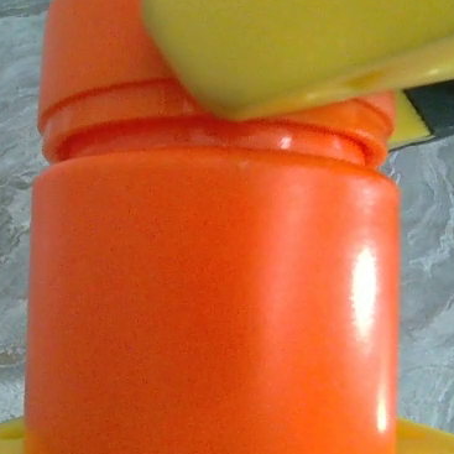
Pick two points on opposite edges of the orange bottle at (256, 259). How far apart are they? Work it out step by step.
Physical size ≈ 4.6 cm
Endpoints: (32, 253), (398, 263)
Size in the image = √((398 - 32)² + (263 - 253)²) = 366 px
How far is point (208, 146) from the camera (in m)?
0.053
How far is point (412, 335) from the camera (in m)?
0.380
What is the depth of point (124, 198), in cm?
5.2
